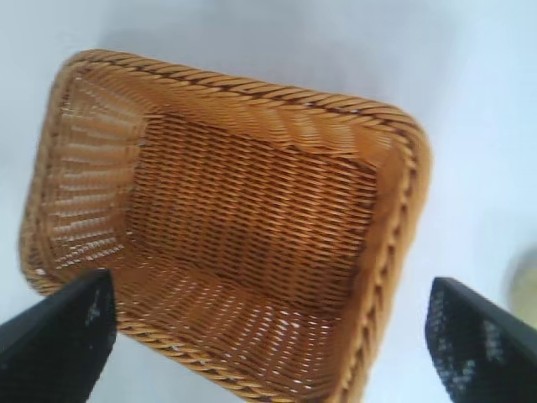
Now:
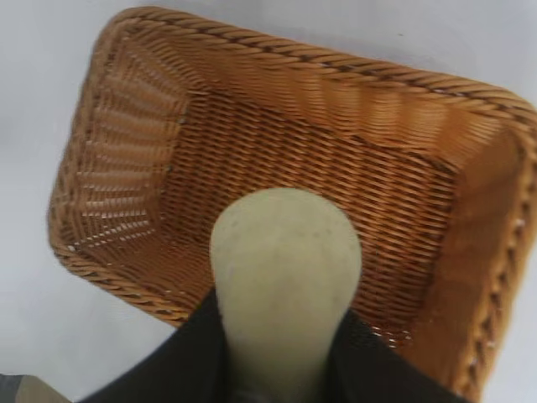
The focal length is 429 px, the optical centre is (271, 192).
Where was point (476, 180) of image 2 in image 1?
[386, 181]
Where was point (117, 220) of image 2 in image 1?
[85, 240]
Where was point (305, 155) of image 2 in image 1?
[248, 166]
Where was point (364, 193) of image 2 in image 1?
[300, 197]
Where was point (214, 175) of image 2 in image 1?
[170, 191]
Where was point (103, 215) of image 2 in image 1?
[70, 237]
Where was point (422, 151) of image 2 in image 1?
[348, 155]
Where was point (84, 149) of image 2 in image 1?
[46, 182]
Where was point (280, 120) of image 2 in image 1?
[226, 136]
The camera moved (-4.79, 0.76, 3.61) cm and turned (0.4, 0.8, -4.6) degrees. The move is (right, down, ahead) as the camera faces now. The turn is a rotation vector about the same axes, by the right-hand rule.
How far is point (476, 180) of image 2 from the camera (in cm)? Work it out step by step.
Match in image 1: (386, 181)
Lens distortion: small
Without the rotation = (386, 181) rotated by (-0.4, -0.8, 4.6) degrees = (380, 193)
Shift in x = 380 - 476 = -96 px
Pixels from centre = 380 - 271 = 109 px
Depth = (focal length * move right - pixels from centre * move ahead) / shift = (429 * (-4.79) - 109 * 3.61) / (-96) = (-2054.91 - 393.49) / (-96) = -2448.4 / (-96) = 25.5 cm
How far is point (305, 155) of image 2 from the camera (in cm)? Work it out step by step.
Match in image 1: (248, 166)
Lens distortion: small
Without the rotation = (248, 166) rotated by (-0.4, -0.8, 4.6) degrees = (244, 167)
Shift in x = 244 - 305 = -61 px
Pixels from centre = 244 - 271 = -27 px
Depth = (focal length * move right - pixels from centre * move ahead) / shift = (429 * (-4.79) - (-27) * 3.61) / (-61) = (-2054.91 - (-97.47)) / (-61) = -1957.44 / (-61) = 32.1 cm
